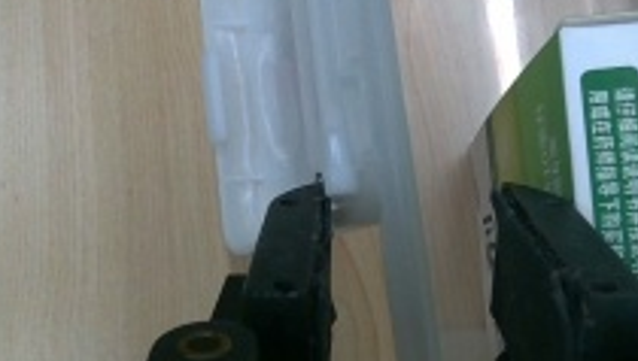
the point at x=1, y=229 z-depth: 19.8 centimetres
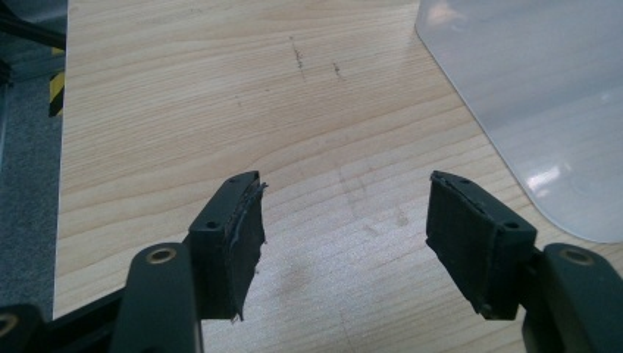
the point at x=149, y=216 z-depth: 16.0 centimetres
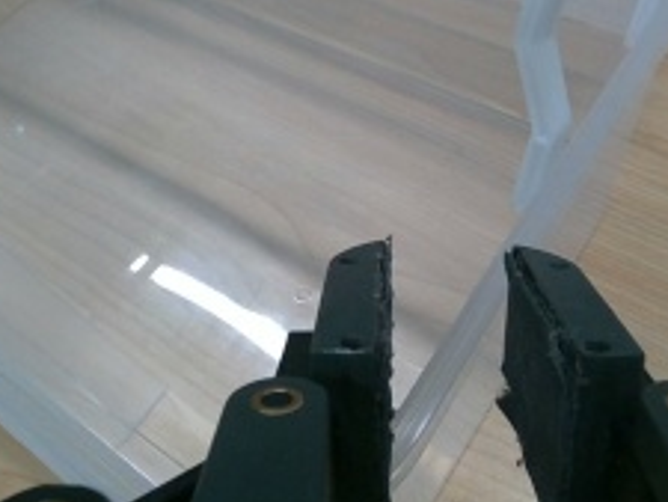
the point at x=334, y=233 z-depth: 23.8 centimetres
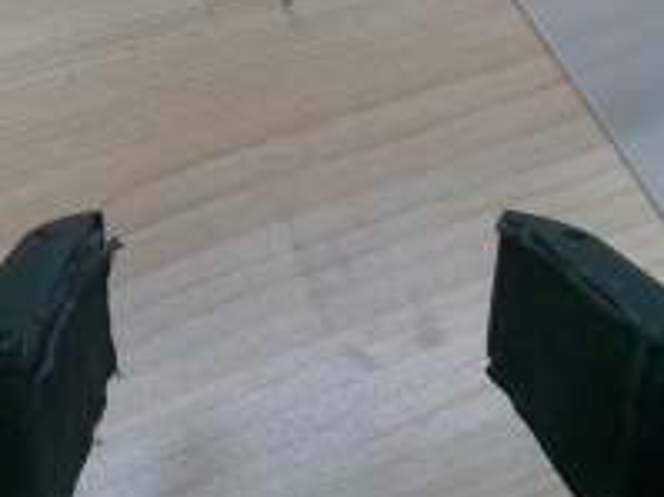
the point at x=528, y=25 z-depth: 20.1 centimetres
